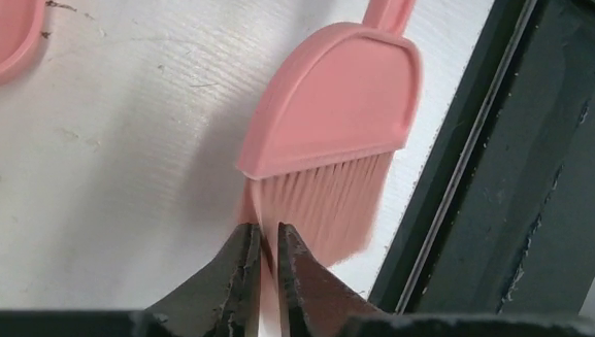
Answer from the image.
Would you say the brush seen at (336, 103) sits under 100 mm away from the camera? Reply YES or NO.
NO
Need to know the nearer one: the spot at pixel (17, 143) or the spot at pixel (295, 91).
spot at pixel (295, 91)
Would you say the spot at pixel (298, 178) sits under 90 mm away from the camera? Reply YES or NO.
NO
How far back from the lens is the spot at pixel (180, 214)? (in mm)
253
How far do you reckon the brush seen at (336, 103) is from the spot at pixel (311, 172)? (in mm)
26
